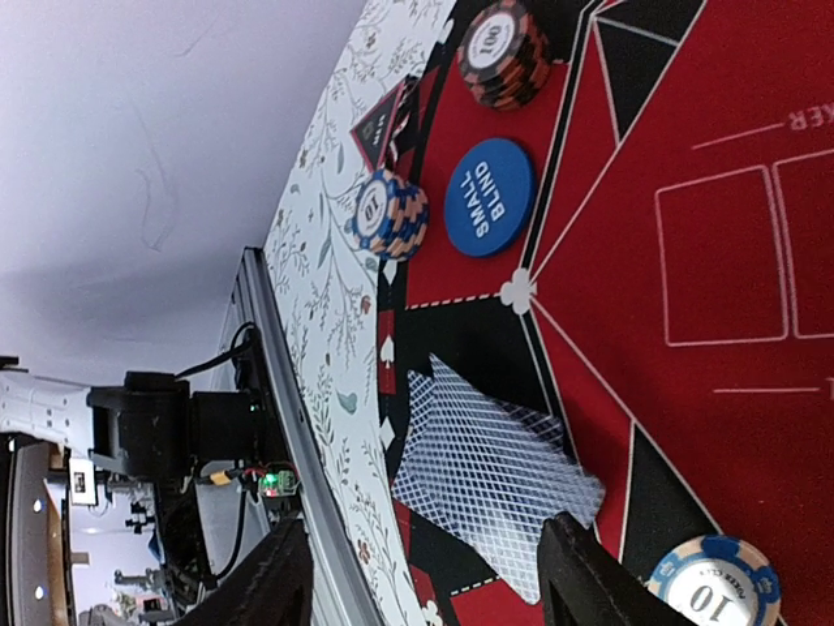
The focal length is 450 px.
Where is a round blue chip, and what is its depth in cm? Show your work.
Position in the image: (490, 194)
Edges: (475, 256), (504, 139)
Apparent span = √((504 - 475)² + (256 - 139)²) = 121 px
Actual span ≈ 4.8 cm
Distance from the camera = focal length · actual span / apparent span = 450 · 4.8 / 121 = 17.9 cm
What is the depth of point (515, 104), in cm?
16.0
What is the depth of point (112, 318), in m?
0.48
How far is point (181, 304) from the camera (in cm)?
51.8
